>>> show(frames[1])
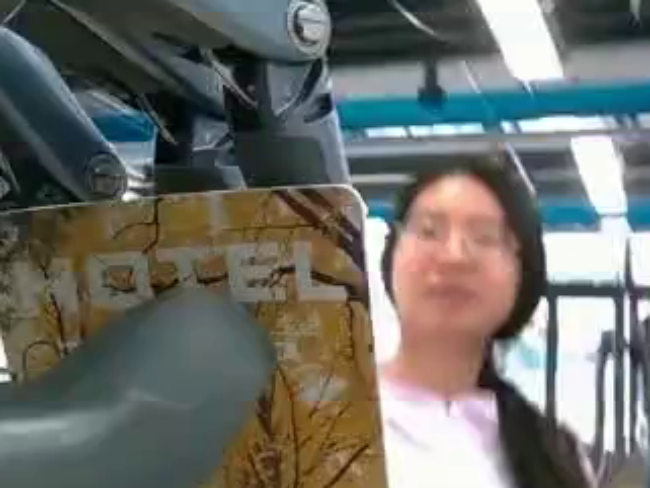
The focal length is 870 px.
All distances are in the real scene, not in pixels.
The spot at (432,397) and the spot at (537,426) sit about 4.8 inches from each other.
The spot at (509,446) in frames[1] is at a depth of 38.1 inches.
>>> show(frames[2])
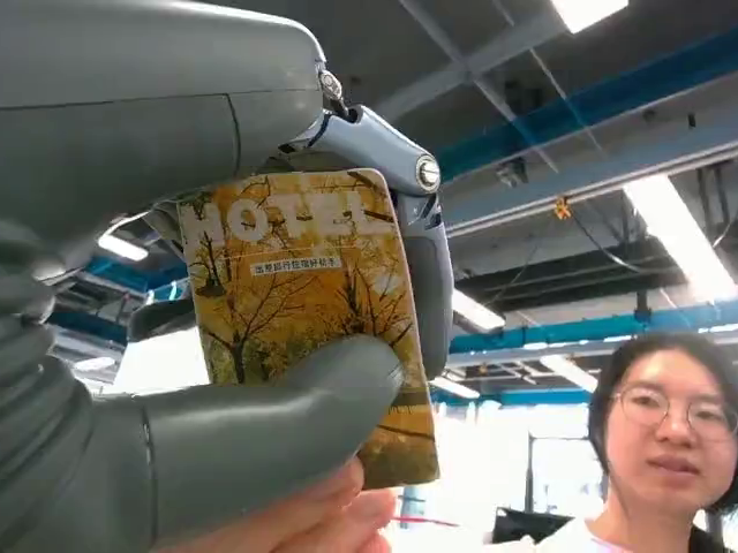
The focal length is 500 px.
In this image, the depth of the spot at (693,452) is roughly 21.4 inches.
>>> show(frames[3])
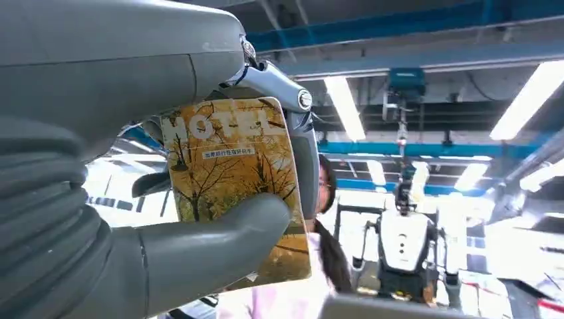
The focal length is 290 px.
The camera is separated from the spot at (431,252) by 66.1 inches.
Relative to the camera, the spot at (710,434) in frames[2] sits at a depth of 21.5 inches.
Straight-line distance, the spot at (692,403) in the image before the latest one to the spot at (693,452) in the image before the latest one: 2.2 inches.
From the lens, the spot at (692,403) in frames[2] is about 21.8 inches away.
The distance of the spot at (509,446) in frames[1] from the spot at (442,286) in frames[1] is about 7.4 inches.
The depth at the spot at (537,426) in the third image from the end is 38.9 inches.
